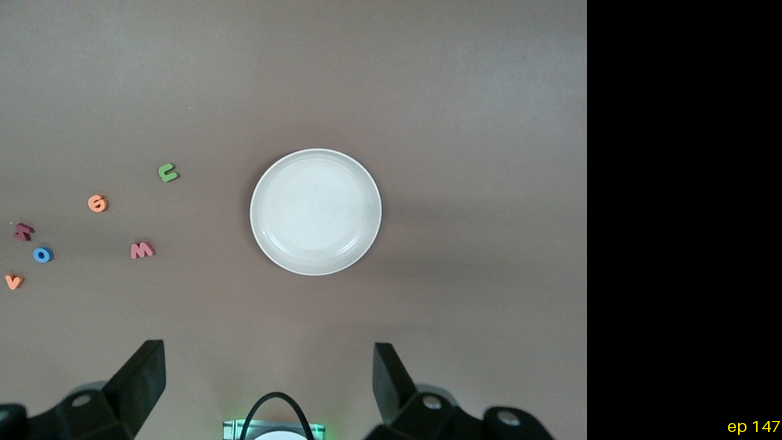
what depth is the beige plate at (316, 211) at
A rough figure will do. I'd estimate 22 inches.
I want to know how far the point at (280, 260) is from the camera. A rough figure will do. 22 inches, roughly.
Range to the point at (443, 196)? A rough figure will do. 22 inches.
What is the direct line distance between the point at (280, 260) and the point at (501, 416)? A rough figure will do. Around 19 inches, point to point.
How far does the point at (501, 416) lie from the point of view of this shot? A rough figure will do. Its depth is about 4 inches.
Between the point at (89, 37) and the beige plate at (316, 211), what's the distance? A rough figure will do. About 16 inches.
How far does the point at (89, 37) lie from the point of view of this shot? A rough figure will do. About 19 inches from the camera.
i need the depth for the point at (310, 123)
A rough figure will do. About 20 inches from the camera.
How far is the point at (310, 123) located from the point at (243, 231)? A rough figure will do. My estimate is 8 inches.
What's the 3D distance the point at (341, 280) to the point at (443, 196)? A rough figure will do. Roughly 8 inches in a straight line.
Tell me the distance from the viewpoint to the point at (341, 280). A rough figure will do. Somewhere near 23 inches.
